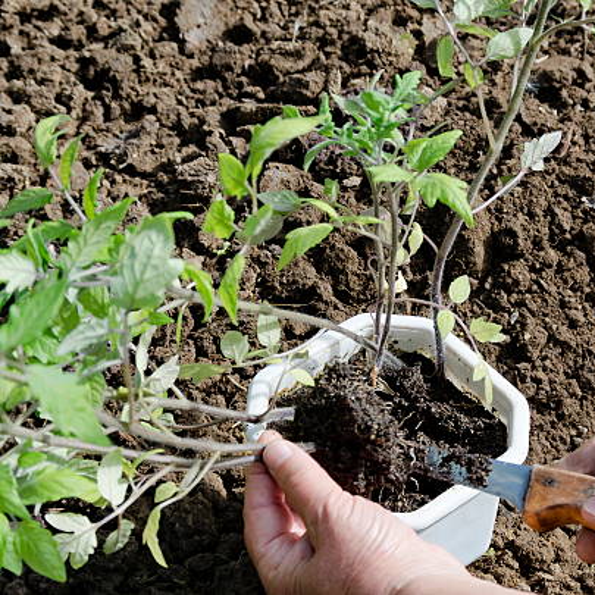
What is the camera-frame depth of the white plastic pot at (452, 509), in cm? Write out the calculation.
Opposite edges: (251, 380), (496, 519)
Real size parallel to the image plane ≈ 14.9 cm
Size in pixels = √((496 - 251)² + (519 - 380)²) = 282 px
Focal length ≈ 1650 px
Depth = focal length × real size / size in pixels = 1650 × 14.9 / 282 = 87.2 cm
